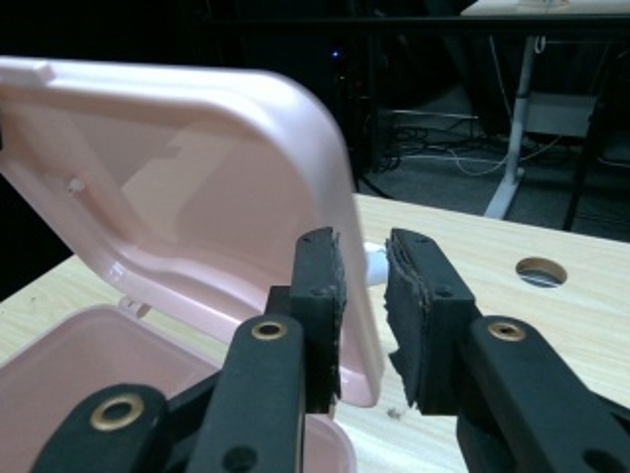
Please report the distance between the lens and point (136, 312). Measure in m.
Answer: About 0.283 meters.
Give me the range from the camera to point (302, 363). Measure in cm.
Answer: Somewhere near 6.2 centimeters.
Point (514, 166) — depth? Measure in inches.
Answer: I'd say 64.5 inches.
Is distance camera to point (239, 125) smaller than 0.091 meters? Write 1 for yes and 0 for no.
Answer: 0
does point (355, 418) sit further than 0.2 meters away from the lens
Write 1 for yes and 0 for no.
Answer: 1
